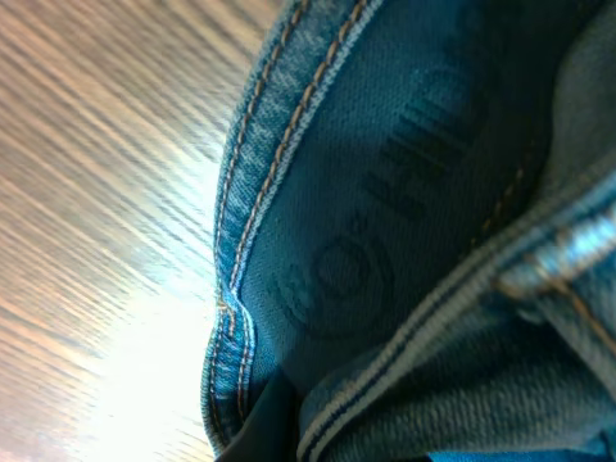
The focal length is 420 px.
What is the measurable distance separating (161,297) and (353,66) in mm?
91

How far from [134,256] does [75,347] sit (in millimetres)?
58

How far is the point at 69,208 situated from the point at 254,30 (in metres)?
0.073

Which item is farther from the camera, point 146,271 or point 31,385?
point 31,385

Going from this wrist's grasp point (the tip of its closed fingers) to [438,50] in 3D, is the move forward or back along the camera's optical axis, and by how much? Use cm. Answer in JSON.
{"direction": "back", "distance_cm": 1.9}

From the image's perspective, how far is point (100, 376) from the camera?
0.162 meters

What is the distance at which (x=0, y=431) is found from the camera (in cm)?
20.5

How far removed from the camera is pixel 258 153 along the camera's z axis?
9.3cm

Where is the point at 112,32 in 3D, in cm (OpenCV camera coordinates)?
(-4.0, -4.1, 8.7)

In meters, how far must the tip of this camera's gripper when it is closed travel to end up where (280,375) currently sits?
0.017

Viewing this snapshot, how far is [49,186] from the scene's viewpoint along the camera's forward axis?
0.114 metres

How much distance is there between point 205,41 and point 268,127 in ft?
0.068

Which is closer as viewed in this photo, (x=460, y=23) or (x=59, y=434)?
(x=460, y=23)

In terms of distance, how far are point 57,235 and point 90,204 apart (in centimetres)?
1.9

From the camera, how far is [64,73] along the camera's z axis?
0.310 ft

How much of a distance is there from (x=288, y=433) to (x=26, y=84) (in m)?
0.095

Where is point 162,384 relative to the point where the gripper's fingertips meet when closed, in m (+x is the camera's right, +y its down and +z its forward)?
(-0.058, 0.024, 0.063)

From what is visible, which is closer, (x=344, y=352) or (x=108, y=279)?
(x=344, y=352)

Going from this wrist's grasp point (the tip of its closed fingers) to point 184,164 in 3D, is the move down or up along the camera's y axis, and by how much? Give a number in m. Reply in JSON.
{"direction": "up", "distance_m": 0.050}

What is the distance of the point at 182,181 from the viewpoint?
0.105m

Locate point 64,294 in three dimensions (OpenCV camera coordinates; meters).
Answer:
(-0.079, 0.021, 0.138)

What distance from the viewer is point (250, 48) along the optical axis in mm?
84

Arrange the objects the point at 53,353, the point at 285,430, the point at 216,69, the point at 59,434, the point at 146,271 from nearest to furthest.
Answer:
the point at 285,430 < the point at 216,69 < the point at 146,271 < the point at 53,353 < the point at 59,434

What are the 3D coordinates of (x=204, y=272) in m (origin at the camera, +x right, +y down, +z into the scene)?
(-0.030, 0.012, 0.122)

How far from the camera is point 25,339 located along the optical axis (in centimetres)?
15.7

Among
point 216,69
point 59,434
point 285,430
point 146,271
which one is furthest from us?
point 59,434

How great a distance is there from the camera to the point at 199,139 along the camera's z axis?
98 mm
